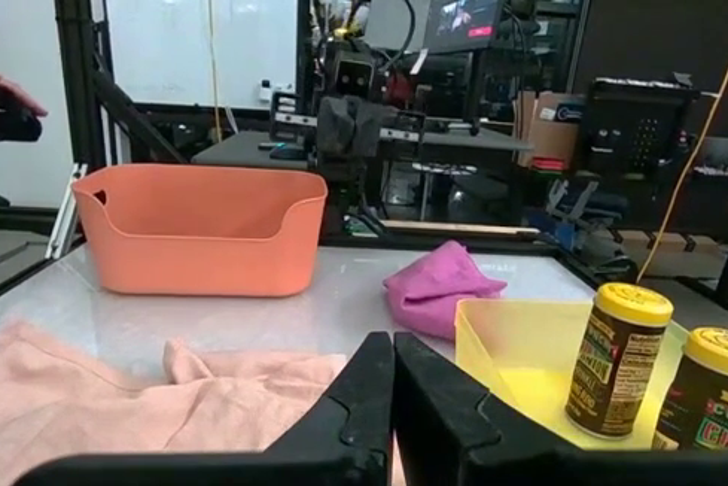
| physical length of the yellow-lidded jar at (630, 318) | 11.5cm |
